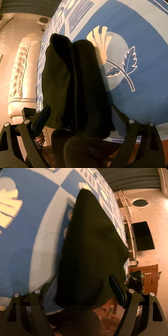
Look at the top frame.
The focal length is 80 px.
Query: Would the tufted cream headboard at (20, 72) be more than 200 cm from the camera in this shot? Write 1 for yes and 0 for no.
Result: 0
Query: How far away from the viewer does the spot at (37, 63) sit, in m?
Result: 1.246
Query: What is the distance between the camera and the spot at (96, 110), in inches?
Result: 4.2
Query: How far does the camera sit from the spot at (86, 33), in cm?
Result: 17.0
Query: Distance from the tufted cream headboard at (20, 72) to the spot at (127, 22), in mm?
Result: 1560
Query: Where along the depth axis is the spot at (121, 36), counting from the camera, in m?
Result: 0.097
